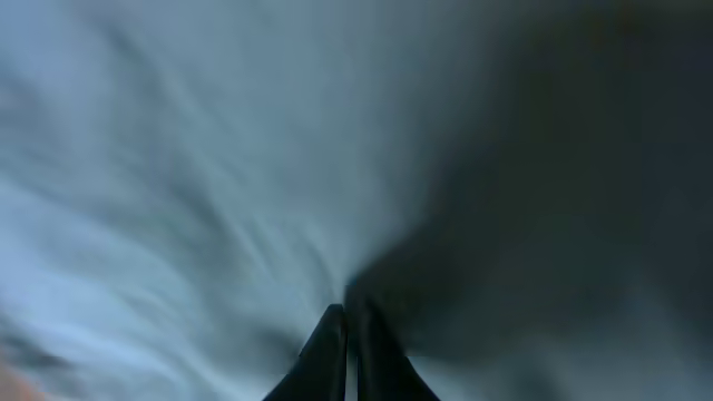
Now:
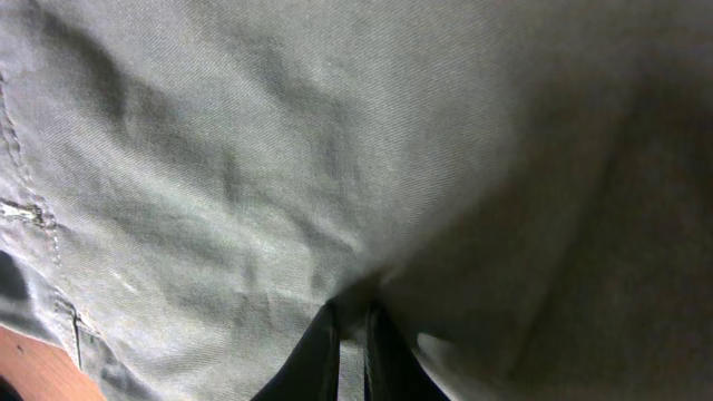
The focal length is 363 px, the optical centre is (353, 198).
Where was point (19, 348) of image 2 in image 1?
out of view
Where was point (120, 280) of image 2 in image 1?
out of view
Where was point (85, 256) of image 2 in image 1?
out of view
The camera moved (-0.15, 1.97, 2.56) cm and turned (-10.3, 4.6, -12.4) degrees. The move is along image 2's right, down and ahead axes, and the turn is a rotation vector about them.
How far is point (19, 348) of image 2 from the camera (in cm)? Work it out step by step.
In image 1: out of view, so can't triangulate
Depth by eye ≈ 23.8 cm
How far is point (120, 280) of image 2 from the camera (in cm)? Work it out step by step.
In image 1: out of view, so can't triangulate
Depth by eye ≈ 13.1 cm
